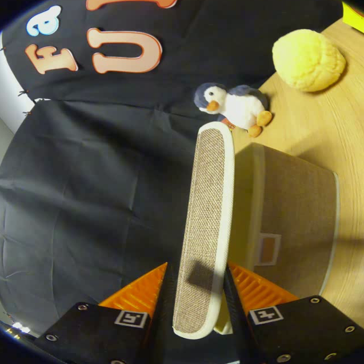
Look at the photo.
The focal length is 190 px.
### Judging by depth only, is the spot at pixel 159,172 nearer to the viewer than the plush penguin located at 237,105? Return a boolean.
false

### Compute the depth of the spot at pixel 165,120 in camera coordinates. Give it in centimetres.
Close to 96.9 cm.

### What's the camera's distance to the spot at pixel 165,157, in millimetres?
Roughly 994 mm from the viewpoint.

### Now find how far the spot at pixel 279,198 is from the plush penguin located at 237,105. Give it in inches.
Approximately 14.5 in.

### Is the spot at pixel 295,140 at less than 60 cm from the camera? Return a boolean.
true

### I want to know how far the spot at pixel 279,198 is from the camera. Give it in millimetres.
About 186 mm from the camera.

